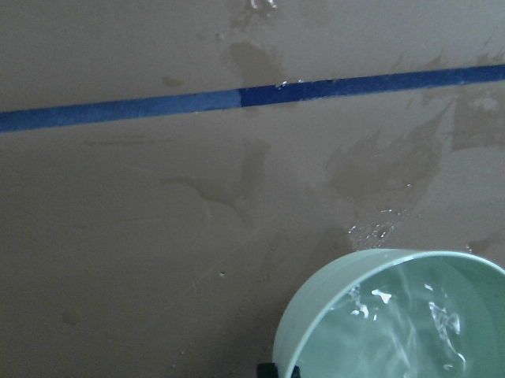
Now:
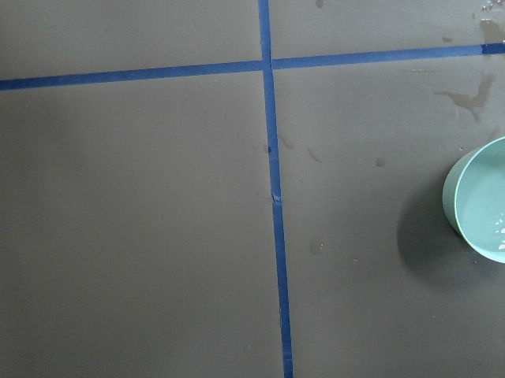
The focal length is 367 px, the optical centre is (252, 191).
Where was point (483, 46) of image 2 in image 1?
[241, 93]
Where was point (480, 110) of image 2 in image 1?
[250, 205]
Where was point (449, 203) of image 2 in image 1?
out of view
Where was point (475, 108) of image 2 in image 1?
[239, 201]
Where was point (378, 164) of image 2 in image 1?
[67, 321]
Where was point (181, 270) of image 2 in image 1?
out of view
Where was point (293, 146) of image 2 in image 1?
out of view
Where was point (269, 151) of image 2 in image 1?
out of view
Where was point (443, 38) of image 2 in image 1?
[166, 80]
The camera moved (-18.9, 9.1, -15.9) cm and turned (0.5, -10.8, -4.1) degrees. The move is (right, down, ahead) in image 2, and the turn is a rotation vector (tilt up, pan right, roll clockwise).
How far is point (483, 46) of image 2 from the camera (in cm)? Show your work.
In image 1: (241, 93)
Lens distortion: small
With the camera's turn undone = (241, 93) rotated by (-0.5, 10.8, 4.1) degrees = (318, 97)
Parallax in x = 318 − 483 = -165 px
Pixels from centre = 318 − 252 = 66 px
Depth = (focal length × move right − pixels from centre × move ahead) / parallax = (367 × (-18.9) − 66 × (-15.9)) / (-165) = (-6936.3 − (-1049.4)) / (-165) = -5886.9 / (-165) = 35.7 cm
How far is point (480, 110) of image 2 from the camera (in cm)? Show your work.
In image 1: (250, 205)
Lens distortion: small
With the camera's turn undone = (250, 205) rotated by (-0.5, 10.8, 4.1) degrees = (319, 211)
Parallax in x = 319 − 480 = -161 px
Pixels from centre = 319 − 252 = 67 px
Depth = (focal length × move right − pixels from centre × move ahead) / parallax = (367 × (-18.9) − 67 × (-15.9)) / (-161) = (-6936.3 − (-1065.3)) / (-161) = -5871 / (-161) = 36.5 cm
